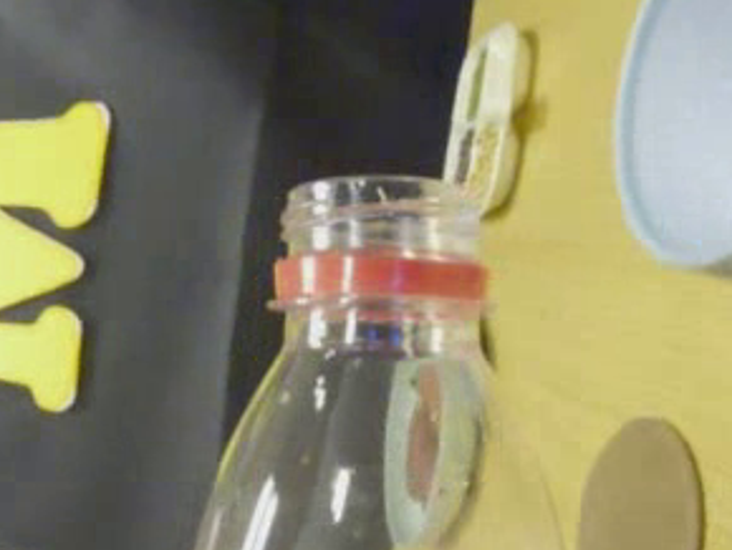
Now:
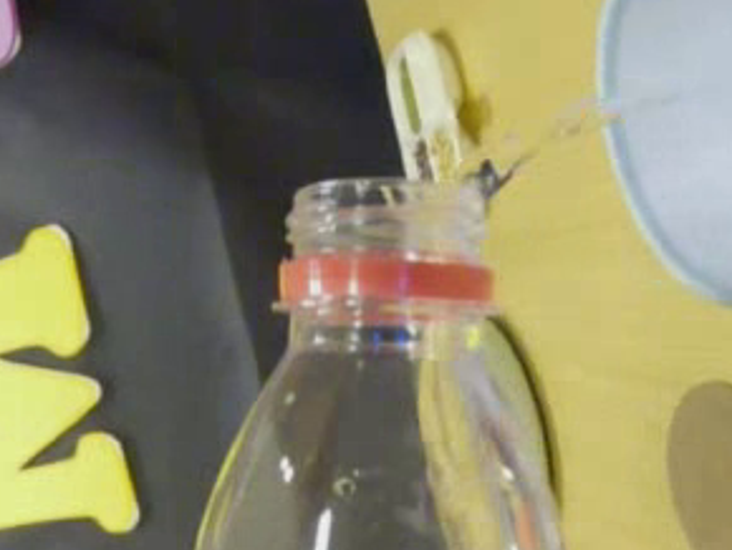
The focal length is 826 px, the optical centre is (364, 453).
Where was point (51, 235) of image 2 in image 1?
[94, 112]
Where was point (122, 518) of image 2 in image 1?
[57, 397]
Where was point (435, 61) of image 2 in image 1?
[513, 57]
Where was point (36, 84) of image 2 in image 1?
out of view
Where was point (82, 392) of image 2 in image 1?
[65, 265]
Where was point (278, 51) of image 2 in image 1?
[383, 7]
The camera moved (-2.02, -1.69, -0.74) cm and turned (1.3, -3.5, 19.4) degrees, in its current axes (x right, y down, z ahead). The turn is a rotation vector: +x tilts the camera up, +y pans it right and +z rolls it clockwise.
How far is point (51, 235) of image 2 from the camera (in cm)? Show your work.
Same point in image 1: (94, 112)
Lens distortion: too large to triangulate
Depth by eye ~ 75.7 cm
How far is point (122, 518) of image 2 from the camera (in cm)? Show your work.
Same point in image 1: (57, 397)
Lens distortion: too large to triangulate
Depth by eye ~ 81.6 cm
